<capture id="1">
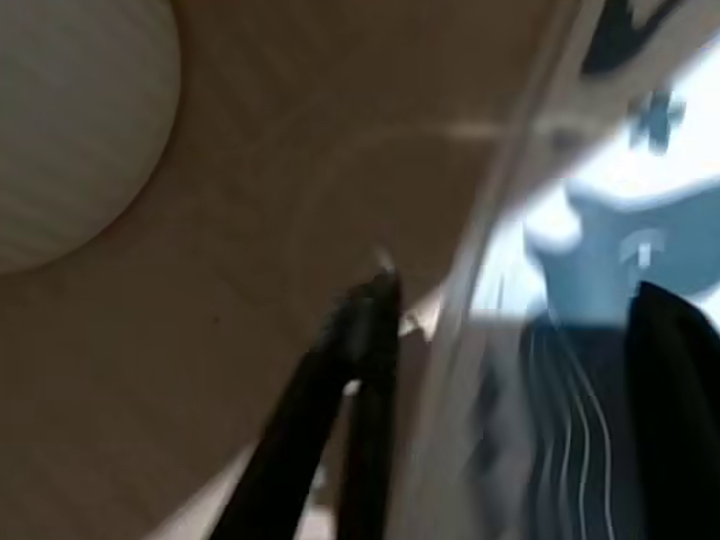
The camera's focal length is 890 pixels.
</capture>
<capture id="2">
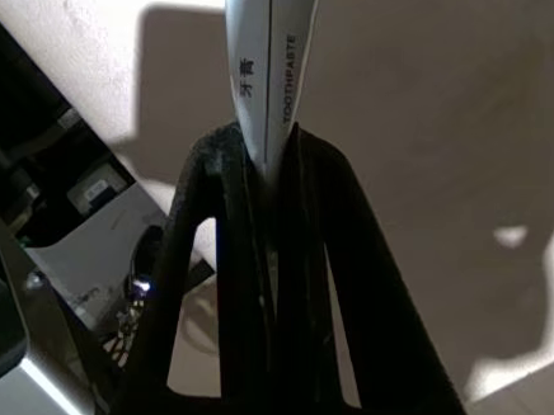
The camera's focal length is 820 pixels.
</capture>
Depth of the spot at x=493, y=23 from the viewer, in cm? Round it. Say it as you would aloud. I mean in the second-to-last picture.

nineteen centimetres

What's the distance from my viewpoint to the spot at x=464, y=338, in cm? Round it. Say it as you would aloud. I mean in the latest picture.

twenty-seven centimetres

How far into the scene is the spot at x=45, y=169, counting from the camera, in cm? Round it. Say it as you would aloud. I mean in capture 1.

eighteen centimetres

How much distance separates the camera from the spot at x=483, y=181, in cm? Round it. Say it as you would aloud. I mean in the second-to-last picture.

nineteen centimetres

